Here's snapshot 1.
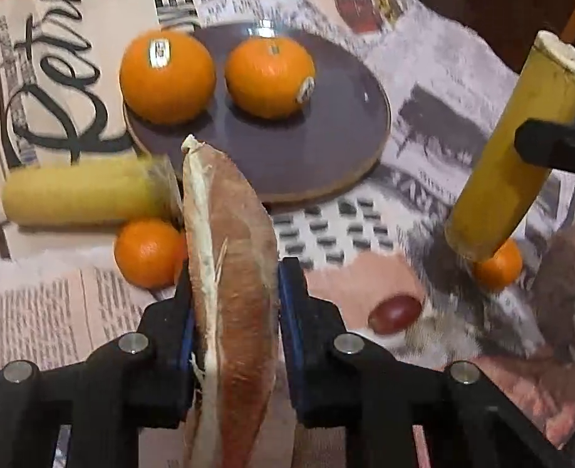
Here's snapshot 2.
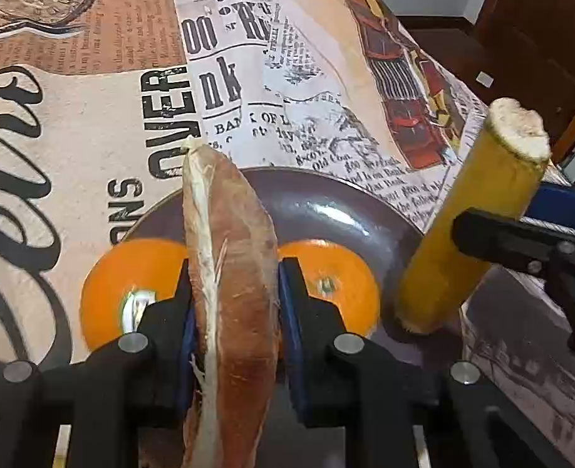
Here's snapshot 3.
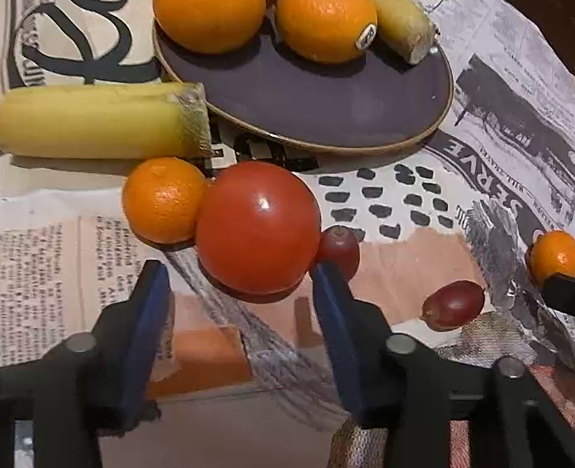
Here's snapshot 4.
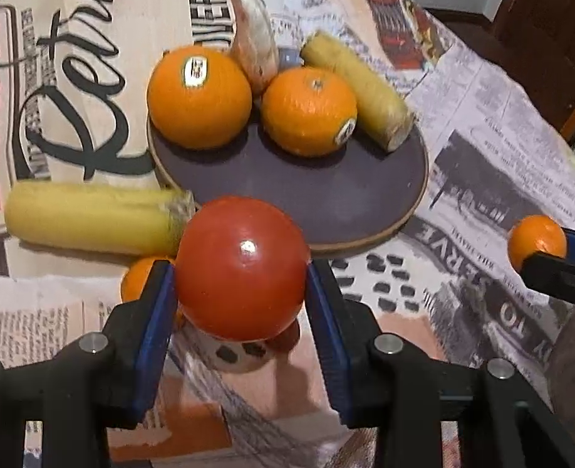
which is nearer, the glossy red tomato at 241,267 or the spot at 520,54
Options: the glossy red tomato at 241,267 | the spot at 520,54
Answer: the glossy red tomato at 241,267
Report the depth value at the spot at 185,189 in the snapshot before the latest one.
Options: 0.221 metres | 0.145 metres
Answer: 0.145 metres
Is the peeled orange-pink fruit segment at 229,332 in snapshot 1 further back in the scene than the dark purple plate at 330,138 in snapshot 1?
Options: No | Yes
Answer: No
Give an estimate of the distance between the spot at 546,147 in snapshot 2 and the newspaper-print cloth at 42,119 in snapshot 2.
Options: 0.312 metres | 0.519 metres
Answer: 0.312 metres
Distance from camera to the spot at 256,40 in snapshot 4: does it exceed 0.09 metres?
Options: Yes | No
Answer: Yes
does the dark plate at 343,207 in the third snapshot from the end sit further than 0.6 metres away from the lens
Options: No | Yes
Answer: No
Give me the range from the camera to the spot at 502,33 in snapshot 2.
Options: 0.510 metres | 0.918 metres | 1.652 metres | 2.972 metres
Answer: 1.652 metres
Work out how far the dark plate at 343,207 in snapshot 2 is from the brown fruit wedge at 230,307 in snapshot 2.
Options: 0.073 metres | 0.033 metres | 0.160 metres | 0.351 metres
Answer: 0.160 metres
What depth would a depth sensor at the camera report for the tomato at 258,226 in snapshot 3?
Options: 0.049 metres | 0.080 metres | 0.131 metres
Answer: 0.131 metres
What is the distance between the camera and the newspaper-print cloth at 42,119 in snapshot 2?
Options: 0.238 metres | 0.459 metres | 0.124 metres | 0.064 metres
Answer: 0.238 metres
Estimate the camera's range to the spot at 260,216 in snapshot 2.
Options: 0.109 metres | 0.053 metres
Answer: 0.109 metres
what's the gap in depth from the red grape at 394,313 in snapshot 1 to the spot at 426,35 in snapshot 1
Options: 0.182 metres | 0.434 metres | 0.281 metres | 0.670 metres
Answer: 0.182 metres
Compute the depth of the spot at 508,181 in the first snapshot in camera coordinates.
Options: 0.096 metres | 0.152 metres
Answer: 0.152 metres
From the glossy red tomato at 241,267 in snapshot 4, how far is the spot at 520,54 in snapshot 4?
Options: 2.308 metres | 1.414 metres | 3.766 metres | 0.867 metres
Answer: 2.308 metres
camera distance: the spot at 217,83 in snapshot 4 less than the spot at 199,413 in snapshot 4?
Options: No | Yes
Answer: No
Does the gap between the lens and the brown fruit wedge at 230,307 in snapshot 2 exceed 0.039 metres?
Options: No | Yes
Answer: Yes
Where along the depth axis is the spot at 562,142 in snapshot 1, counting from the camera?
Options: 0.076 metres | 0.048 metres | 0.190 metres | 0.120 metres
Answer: 0.120 metres
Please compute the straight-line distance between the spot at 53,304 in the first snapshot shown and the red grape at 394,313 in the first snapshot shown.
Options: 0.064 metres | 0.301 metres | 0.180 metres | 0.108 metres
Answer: 0.180 metres
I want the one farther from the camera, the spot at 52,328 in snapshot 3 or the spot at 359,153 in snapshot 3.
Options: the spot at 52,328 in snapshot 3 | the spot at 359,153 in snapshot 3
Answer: the spot at 359,153 in snapshot 3
